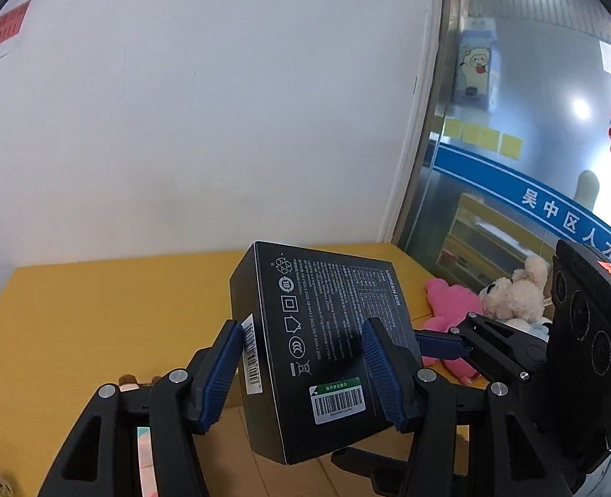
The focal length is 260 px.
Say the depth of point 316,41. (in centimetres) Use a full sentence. From the look of it, point 316,41 is 54.4 centimetres from the camera.
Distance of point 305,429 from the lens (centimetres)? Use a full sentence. Point 305,429 sits 9.2 centimetres from the camera.
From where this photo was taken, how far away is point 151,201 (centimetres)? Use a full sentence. The depth at point 151,201 is 58.6 centimetres.
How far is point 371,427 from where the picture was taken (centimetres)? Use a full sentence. Seen from the camera, point 371,427 lies at a depth of 10.6 centimetres.
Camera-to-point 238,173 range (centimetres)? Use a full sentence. The camera sees point 238,173 at a depth of 65.6 centimetres.
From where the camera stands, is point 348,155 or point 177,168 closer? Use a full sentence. Out of point 348,155 and point 177,168, closest to the camera is point 177,168.
